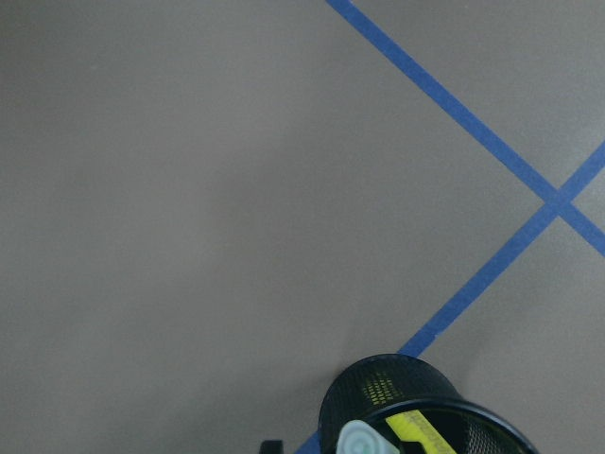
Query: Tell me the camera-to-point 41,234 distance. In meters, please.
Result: Approximately 0.268 m.
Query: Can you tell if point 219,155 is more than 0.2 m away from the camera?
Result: yes
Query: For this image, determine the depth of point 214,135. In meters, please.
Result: Depth: 0.268 m.
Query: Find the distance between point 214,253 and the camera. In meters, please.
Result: 0.260 m.
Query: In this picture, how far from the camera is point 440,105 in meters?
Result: 0.261 m or so.
